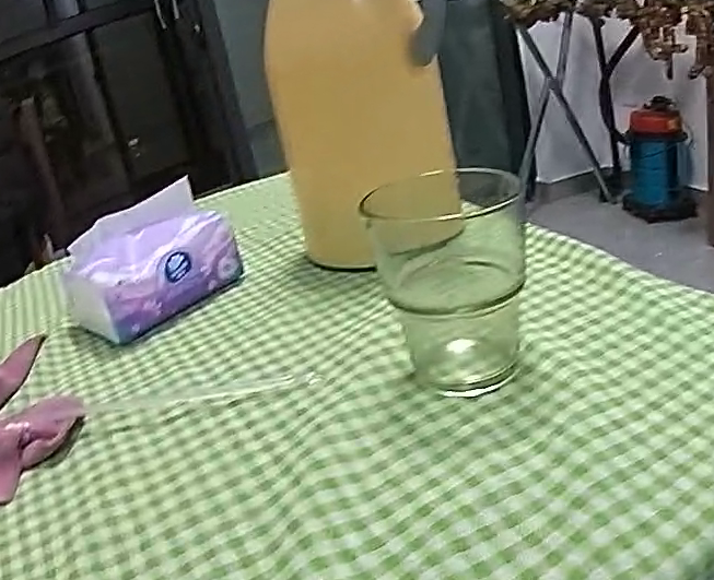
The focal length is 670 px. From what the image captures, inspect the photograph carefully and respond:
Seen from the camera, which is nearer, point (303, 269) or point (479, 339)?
point (479, 339)

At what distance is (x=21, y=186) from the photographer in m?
1.150

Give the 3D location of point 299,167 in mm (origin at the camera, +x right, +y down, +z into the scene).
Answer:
(-47, -100, 541)

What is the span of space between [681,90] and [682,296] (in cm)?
236.8

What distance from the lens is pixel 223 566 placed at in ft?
0.891

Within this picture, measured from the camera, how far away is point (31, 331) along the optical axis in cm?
60.5

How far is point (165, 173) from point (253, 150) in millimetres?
1661

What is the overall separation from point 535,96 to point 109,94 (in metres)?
2.259

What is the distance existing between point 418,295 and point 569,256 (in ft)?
0.660

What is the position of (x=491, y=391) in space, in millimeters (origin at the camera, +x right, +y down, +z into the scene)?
(71, 53, 349)

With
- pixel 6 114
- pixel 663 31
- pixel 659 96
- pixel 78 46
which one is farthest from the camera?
pixel 78 46

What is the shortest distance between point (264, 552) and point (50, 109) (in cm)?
370.5

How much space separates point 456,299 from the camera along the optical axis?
330mm

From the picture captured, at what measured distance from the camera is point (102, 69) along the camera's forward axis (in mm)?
3446

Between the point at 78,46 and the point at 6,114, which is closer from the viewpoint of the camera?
the point at 6,114

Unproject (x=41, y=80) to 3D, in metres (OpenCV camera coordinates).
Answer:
(-1.711, -1.226, 3.308)

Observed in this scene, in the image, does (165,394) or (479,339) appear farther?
(165,394)

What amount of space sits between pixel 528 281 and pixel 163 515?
0.293 meters

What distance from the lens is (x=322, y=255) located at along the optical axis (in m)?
0.557

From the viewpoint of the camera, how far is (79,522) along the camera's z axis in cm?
32.0

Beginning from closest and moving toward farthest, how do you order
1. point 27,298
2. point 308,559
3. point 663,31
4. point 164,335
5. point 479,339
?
1. point 308,559
2. point 479,339
3. point 164,335
4. point 27,298
5. point 663,31

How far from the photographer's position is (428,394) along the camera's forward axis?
1.183 ft

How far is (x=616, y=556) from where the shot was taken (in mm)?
231
